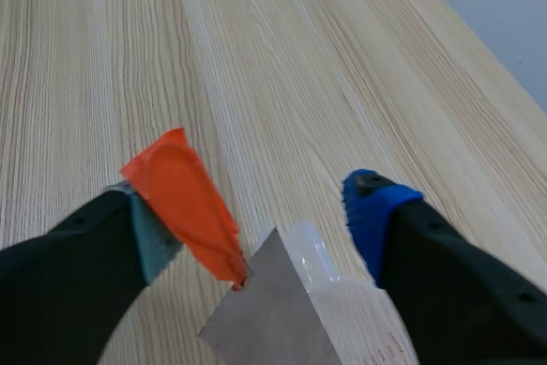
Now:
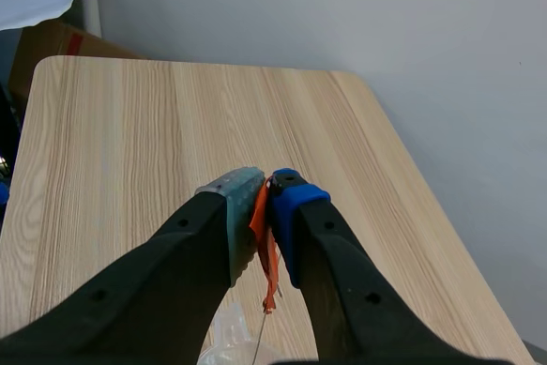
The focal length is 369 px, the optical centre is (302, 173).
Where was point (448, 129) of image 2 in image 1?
[520, 23]
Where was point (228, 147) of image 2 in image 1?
[253, 37]
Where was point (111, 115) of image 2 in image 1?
[89, 0]
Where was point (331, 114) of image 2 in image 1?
[380, 0]
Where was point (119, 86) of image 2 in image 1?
out of view
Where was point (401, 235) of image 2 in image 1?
[496, 140]
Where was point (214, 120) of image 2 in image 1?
[230, 5]
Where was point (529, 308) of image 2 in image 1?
out of view
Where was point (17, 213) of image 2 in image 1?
out of view
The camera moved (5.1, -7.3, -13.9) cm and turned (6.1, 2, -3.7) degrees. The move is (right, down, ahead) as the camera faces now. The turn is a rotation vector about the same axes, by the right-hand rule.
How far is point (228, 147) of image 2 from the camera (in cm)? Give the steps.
In image 1: (253, 37)
Lens distortion: small
With the camera's turn undone = (253, 37) rotated by (-6.1, -2, 3.7) degrees = (249, 76)
Parallax in y = 76 − 147 = -71 px
Pixels from centre = 76 − 173 = -97 px
Depth = (focal length × move down − pixels from centre × move ahead) ÷ parallax = (369 × (-7.3) − (-97) × (-13.9)) ÷ (-71) = (-2693.7 − 1348.3) ÷ (-71) = -4042 ÷ (-71) = 56.9 cm
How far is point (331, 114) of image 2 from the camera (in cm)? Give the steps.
In image 1: (380, 0)
Lens distortion: small
With the camera's turn undone = (380, 0) rotated by (-6.1, -2, 3.7) degrees = (373, 51)
Parallax in y = 51 − 114 = -63 px
Pixels from centre = 51 − 173 = -122 px
Depth = (focal length × move down − pixels from centre × move ahead) ÷ parallax = (369 × (-7.3) − (-122) × (-13.9)) ÷ (-63) = (-2693.7 − 1695.8) ÷ (-63) = -4389.5 ÷ (-63) = 69.7 cm
